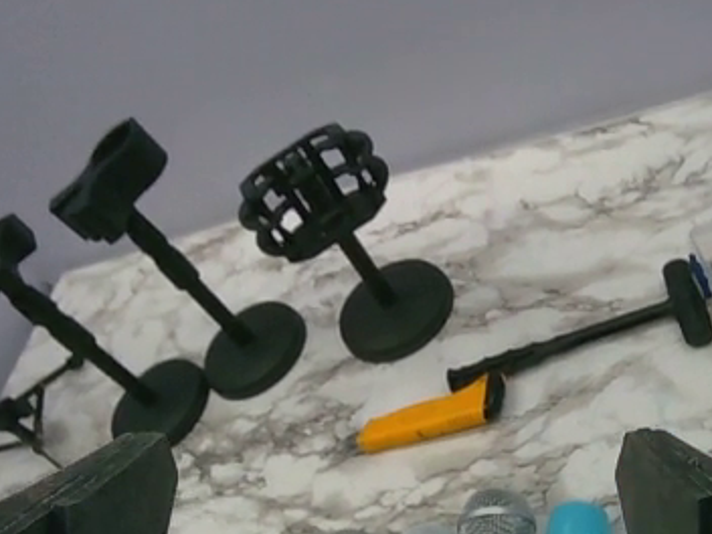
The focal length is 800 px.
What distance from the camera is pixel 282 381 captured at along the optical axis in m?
0.740

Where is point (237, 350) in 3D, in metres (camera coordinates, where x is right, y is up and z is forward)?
(-0.113, -0.082, 0.772)

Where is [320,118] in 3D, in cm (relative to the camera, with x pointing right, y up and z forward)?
(-3.5, 15.0, 84.0)

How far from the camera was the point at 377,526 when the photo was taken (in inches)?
22.86

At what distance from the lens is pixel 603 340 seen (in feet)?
1.944

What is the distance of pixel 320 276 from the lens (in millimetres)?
816

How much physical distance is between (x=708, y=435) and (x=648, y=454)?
0.424m

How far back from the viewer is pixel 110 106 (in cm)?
88.0

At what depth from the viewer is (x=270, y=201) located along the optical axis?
1.845 feet

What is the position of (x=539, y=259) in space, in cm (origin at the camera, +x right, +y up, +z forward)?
(15.9, 0.6, 68.3)

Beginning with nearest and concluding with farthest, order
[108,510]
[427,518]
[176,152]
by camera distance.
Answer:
[108,510] → [427,518] → [176,152]

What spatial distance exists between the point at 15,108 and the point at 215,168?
0.719ft

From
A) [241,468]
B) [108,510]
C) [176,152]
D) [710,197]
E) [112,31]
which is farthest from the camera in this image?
[176,152]

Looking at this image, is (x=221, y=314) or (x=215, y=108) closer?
(x=221, y=314)

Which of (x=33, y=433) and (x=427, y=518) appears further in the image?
(x=33, y=433)

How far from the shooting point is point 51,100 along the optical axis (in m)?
0.888

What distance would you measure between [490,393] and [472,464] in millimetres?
54

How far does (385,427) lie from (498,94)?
353mm

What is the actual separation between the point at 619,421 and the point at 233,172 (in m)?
0.540

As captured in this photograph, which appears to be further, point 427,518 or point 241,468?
point 241,468

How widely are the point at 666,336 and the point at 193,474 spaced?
1.397ft

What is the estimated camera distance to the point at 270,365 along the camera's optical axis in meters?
0.739

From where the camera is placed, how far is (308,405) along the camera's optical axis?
2.299ft
